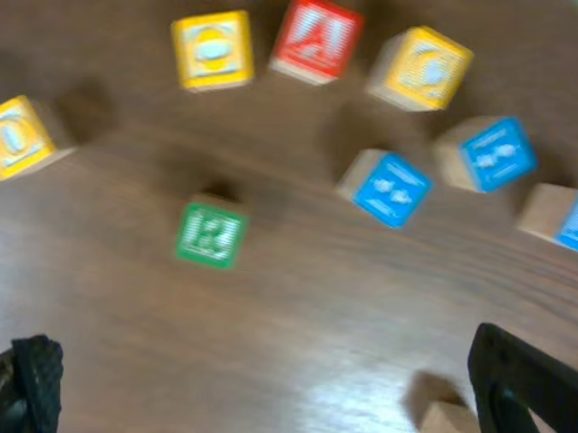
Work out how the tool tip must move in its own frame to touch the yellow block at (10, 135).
left by 11.6 cm, then up by 2.6 cm, then forward by 11.3 cm
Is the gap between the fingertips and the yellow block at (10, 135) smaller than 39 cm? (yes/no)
yes
